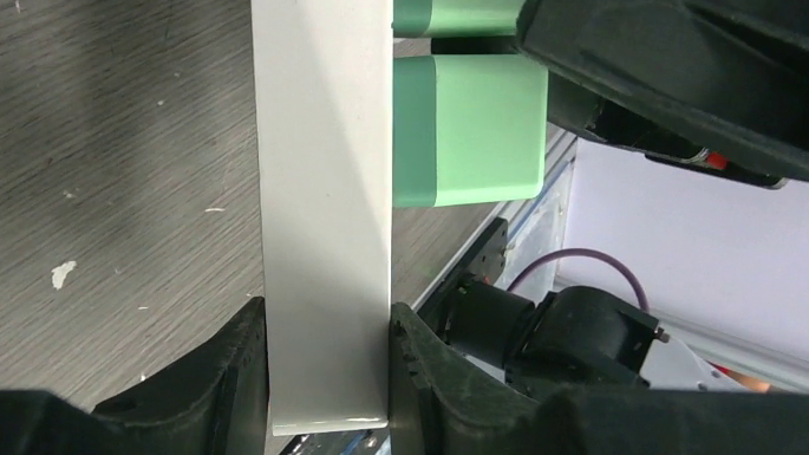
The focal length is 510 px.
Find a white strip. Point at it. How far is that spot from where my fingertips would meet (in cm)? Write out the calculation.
Where the fingertips would meet: at (325, 309), depth ≈ 14.9 cm
White strip: at (321, 2), depth ≈ 11.0 cm
Forward = object depth - fingertip depth = 11.0 - 14.9 = -3.9 cm
Right of the fingertips ≈ 0.0 cm
Down from the fingertips ≈ -7.1 cm
Distance = √(forward² + right² + down²) = √((-3.9)² + 0.0² + (-7.1)²) = 8.1 cm
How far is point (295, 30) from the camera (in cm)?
11.0
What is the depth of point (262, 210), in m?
0.12
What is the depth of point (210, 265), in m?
0.22
